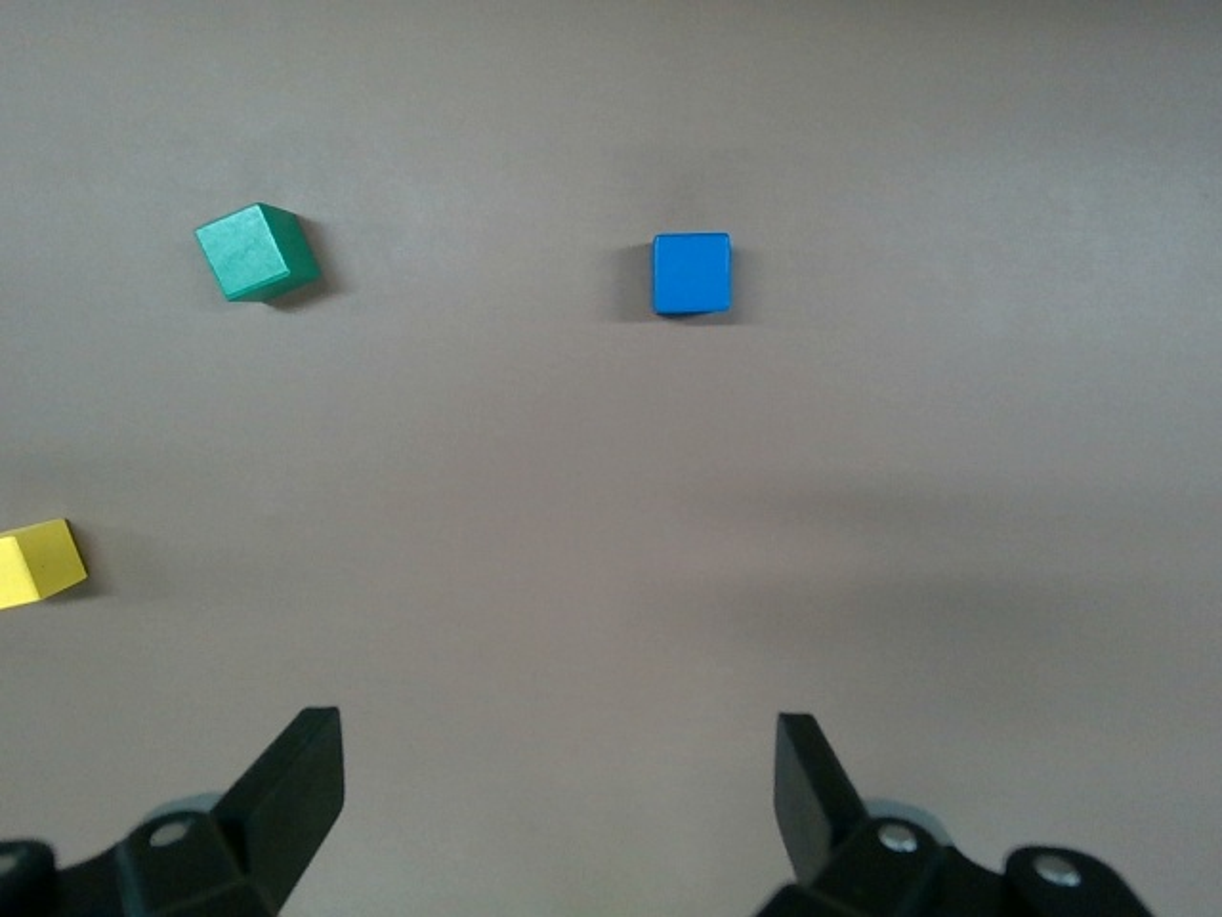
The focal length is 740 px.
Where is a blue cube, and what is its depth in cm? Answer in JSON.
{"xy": [690, 258], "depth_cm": 47.9}
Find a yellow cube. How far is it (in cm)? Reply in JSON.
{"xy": [41, 558], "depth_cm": 53.5}
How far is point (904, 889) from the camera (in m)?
0.095
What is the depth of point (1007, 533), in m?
0.562
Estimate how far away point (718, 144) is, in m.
0.509
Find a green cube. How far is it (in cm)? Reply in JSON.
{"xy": [256, 249], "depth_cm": 47.6}
